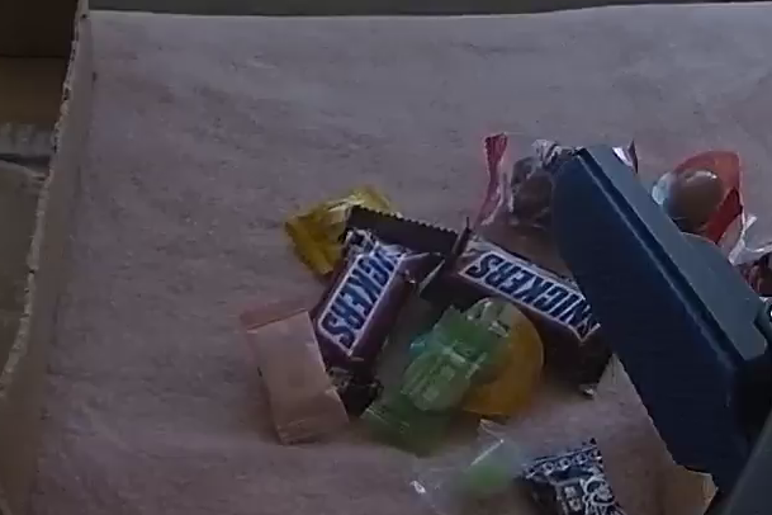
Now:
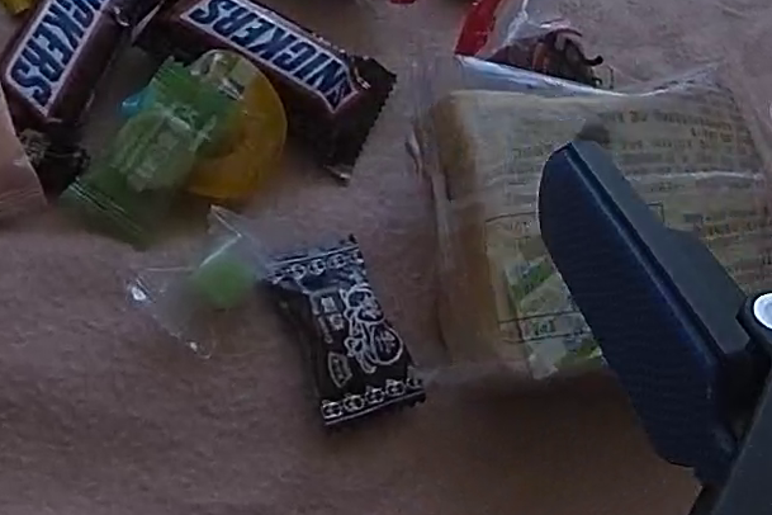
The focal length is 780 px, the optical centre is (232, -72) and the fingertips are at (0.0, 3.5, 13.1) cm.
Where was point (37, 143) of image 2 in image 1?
[342, 377]
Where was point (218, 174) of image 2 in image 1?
[487, 396]
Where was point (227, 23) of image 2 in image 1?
[496, 276]
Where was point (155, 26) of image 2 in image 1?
[437, 281]
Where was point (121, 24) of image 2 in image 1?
[410, 282]
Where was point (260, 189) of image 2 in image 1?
[521, 406]
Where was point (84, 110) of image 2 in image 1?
[380, 351]
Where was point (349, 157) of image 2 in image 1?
[594, 377]
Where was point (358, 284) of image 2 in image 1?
[595, 475]
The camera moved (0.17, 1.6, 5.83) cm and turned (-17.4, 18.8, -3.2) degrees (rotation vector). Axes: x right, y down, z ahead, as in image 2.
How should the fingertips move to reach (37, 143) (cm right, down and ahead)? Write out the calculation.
Same point in image 1: (342, 377)
Lens distortion: too large to triangulate
Estimated depth: about 19.2 cm
Right of the camera: about -5.0 cm
Down from the camera: about 5.6 cm
From the fingertips = (right, down, depth) - fingertips = (-5.0, 5.6, 19.2) - (0.0, 3.5, 13.1) = (-5.0, 2.1, 6.1) cm
Between the fingers? no
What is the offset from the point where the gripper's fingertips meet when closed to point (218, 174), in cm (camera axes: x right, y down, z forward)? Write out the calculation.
Same point in image 1: (487, 396)
Lens distortion: too large to triangulate
Estimated depth: about 19.9 cm
Right of the camera: about -0.4 cm
Down from the camera: about 6.5 cm
From the fingertips = (right, down, depth) - fingertips = (-0.4, 6.5, 19.9) - (0.0, 3.5, 13.1) = (-0.4, 3.0, 6.8) cm
Between the fingers? no
